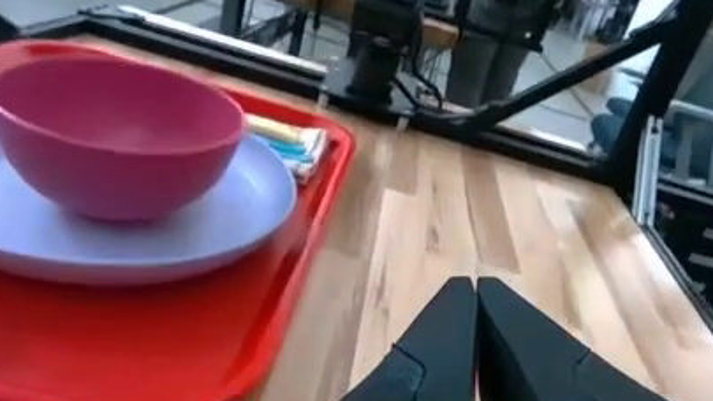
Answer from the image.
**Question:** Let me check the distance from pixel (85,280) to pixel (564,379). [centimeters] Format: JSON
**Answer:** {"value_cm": 30.9}

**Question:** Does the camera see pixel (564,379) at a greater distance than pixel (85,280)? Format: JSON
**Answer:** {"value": false}

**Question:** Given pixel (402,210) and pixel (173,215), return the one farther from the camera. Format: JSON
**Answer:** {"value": "pixel (402,210)"}

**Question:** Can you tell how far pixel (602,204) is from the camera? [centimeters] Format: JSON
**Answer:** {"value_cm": 69.7}

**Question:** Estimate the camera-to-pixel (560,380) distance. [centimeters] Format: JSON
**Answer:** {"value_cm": 6.4}

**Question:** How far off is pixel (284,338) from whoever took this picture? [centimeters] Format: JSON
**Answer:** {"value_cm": 33.4}

